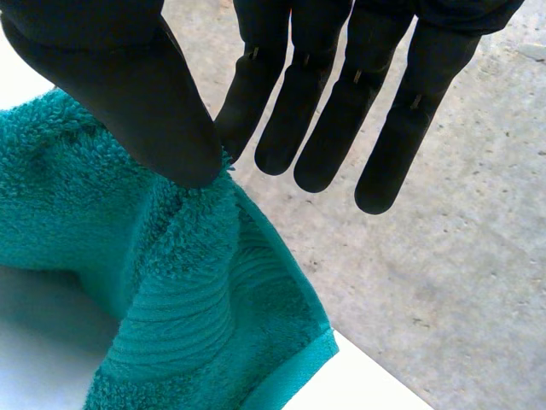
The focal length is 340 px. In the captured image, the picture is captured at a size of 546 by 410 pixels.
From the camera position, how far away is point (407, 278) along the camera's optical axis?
0.586m

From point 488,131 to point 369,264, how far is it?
0.296m

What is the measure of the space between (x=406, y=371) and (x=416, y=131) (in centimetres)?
59.6

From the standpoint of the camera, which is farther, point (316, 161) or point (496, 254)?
point (496, 254)

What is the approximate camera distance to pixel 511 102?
0.535 m

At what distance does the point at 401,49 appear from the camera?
0.587m

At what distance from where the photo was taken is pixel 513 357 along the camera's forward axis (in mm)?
535

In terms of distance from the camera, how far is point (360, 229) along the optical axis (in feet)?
2.008

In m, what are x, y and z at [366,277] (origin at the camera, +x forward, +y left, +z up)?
(0.609, -0.175, -0.136)

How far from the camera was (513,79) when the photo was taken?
1.751ft

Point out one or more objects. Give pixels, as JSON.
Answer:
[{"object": "towel", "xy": [171, 282]}]

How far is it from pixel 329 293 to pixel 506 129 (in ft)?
1.329

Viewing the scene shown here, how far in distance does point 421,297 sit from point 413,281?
30mm

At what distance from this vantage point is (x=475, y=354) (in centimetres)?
55.1

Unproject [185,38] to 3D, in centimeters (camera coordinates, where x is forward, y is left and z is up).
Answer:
(73.3, 18.5, 35.8)

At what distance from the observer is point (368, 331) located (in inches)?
23.89
